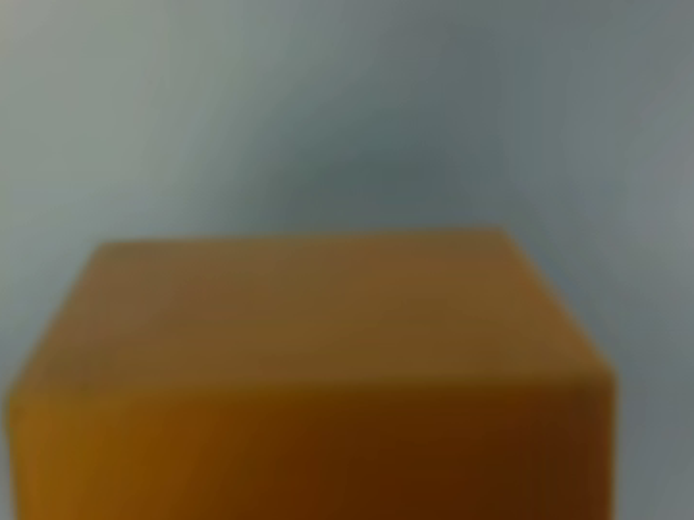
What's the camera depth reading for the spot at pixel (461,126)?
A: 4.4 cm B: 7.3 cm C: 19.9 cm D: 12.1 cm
C
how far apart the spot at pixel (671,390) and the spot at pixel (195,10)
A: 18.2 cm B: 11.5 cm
B
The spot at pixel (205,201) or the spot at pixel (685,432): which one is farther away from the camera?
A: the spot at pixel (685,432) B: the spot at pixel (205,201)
A
